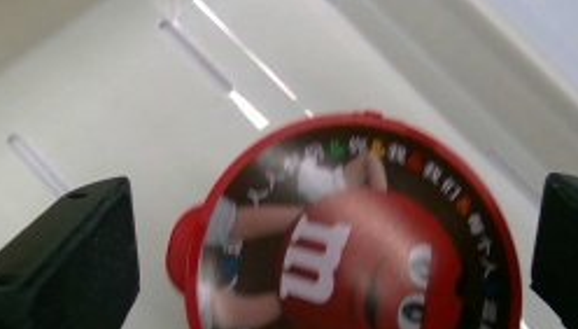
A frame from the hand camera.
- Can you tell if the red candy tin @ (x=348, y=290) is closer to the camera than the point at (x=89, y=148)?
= Yes.
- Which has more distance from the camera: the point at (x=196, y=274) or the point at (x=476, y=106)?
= point at (x=476, y=106)
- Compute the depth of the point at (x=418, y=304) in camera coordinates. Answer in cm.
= 10.1
